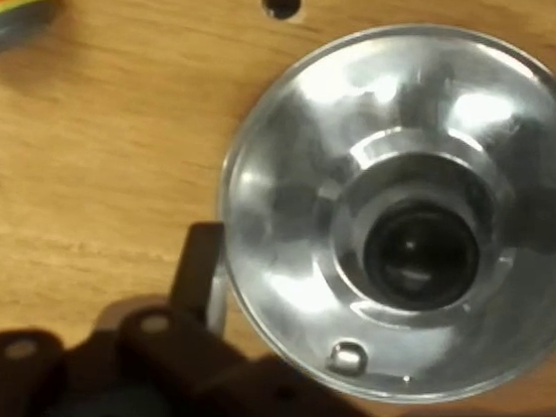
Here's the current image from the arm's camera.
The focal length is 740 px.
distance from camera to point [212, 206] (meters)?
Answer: 0.191 m
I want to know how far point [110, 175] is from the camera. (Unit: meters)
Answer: 0.191 m
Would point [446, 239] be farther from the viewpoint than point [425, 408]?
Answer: no
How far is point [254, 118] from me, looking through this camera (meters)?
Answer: 0.176 m
